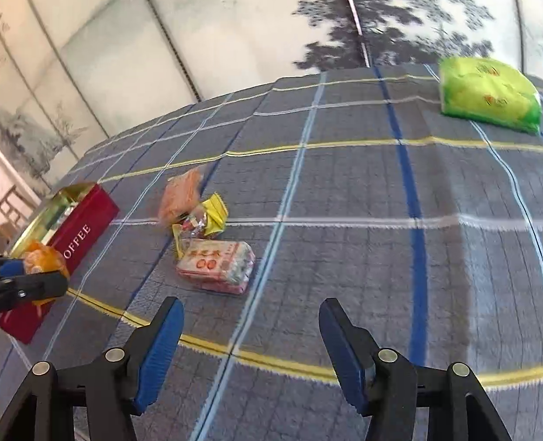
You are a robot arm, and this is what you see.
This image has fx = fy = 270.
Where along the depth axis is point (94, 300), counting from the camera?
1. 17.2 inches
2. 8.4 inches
2
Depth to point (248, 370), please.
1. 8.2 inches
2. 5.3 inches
2
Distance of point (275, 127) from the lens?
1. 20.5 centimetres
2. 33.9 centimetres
2
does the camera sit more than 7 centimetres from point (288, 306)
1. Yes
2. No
1
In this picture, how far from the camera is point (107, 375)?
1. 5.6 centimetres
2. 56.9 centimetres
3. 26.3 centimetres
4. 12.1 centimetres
1
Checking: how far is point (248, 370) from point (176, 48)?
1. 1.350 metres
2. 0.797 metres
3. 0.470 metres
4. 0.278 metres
2
